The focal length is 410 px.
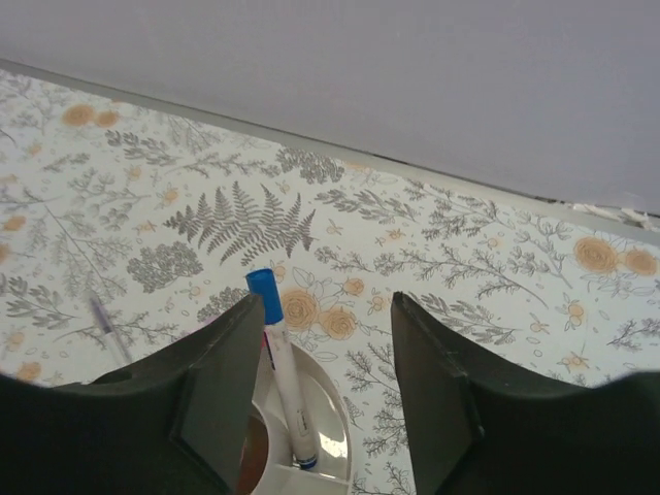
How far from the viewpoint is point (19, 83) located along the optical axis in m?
0.541

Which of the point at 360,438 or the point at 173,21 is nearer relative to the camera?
the point at 360,438

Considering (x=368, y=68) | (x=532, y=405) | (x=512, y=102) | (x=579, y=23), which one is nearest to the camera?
(x=532, y=405)

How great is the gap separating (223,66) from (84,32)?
19.2cm

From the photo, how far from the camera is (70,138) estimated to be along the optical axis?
486mm

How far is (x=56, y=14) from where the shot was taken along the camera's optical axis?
48.0 cm

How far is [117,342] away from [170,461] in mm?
336

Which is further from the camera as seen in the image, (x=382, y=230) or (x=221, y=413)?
(x=382, y=230)

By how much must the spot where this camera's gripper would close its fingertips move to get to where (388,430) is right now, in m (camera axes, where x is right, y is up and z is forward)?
(0.047, -0.121, 0.168)

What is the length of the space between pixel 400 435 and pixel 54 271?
36.1 cm

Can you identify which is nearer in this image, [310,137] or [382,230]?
[382,230]

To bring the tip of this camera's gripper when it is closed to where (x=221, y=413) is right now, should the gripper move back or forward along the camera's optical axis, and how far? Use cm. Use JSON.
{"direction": "back", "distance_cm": 5.4}

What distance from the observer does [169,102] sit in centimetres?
52.4

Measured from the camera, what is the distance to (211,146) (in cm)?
47.1

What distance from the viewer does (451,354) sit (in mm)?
90

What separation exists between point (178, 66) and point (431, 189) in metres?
0.329

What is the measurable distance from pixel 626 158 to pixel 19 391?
0.462 metres

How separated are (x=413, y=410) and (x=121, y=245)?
0.381 meters

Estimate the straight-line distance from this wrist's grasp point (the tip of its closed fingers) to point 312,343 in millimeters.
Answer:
213

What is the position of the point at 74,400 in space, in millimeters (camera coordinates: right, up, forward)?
(-28, -16, 43)

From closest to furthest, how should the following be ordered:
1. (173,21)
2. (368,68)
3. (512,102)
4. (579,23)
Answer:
(579,23) < (512,102) < (368,68) < (173,21)

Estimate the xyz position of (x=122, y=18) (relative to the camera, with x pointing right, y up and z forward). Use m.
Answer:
(-0.232, 0.260, 0.446)

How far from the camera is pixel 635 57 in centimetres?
29.9

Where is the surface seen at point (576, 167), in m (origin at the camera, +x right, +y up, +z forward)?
(0.245, 0.084, 0.399)

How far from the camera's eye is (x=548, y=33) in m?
0.307

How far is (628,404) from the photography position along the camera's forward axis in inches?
1.43

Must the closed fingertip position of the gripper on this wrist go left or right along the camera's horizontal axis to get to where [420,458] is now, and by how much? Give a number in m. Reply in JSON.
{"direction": "right", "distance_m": 0.025}
